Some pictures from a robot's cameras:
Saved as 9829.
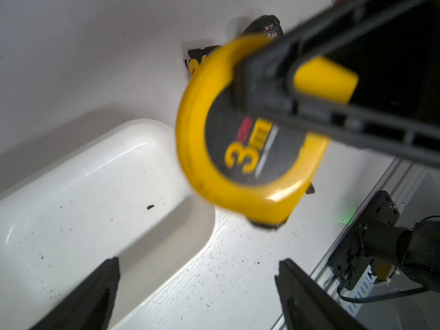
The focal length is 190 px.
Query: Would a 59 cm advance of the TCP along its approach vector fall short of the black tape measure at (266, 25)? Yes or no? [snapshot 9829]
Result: No
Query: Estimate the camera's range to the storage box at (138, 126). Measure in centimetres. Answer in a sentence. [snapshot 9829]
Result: From where the picture was taken, the storage box at (138, 126) is about 20.6 cm away.
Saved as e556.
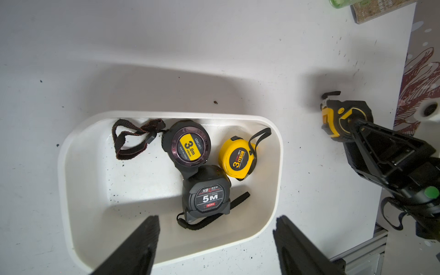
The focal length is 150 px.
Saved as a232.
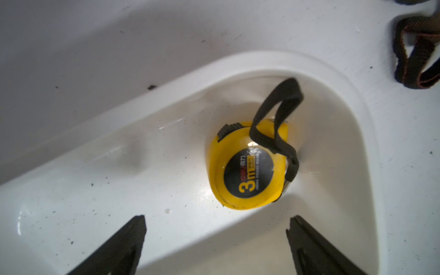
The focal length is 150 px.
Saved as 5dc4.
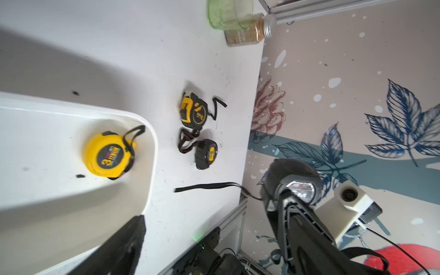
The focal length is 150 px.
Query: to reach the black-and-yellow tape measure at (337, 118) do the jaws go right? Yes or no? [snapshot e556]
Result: Yes
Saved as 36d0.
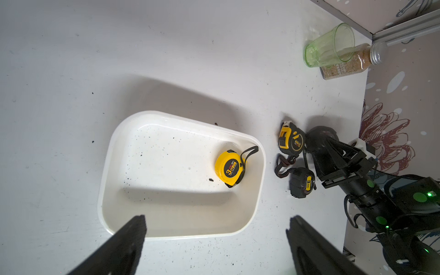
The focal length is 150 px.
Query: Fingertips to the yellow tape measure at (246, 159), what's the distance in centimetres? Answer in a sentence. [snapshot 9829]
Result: The yellow tape measure at (246, 159) sits 6.1 cm from the gripper's fingertips.
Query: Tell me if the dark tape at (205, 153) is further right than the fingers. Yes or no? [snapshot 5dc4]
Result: No
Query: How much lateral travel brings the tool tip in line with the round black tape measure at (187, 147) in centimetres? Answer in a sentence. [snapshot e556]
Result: The lateral offset of the round black tape measure at (187, 147) from the gripper fingertips is 3.8 cm to the left.
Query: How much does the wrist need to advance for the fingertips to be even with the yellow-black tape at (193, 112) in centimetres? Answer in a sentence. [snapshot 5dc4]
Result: The remaining forward travel before the fingers are even with the yellow-black tape at (193, 112) is 24.1 cm.
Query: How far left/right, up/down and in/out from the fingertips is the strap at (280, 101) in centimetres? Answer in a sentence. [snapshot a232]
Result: The displacement from the fingertips to the strap at (280, 101) in the end-effector frame is 2.4 cm to the right, 7.2 cm up and 0.5 cm back.
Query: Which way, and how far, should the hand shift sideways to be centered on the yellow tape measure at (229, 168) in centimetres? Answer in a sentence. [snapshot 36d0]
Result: The lateral shift required before the jaws line up with the yellow tape measure at (229, 168) is 2.4 cm to the right.
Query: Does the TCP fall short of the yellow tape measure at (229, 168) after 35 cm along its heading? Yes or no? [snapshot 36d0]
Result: No
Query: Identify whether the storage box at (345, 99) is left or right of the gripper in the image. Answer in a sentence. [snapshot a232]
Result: With respect to the fingers, the storage box at (345, 99) is located on the right.
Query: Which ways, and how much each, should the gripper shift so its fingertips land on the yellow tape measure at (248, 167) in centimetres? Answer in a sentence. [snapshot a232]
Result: Getting the fingertips onto the yellow tape measure at (248, 167) requires moving 2.0 cm to the right, 2.5 cm up and 1.8 cm forward.
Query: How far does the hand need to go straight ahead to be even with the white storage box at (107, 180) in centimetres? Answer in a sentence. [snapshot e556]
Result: Measured along the approach axis, the fingertips are short of the white storage box at (107, 180) by 9.3 cm.
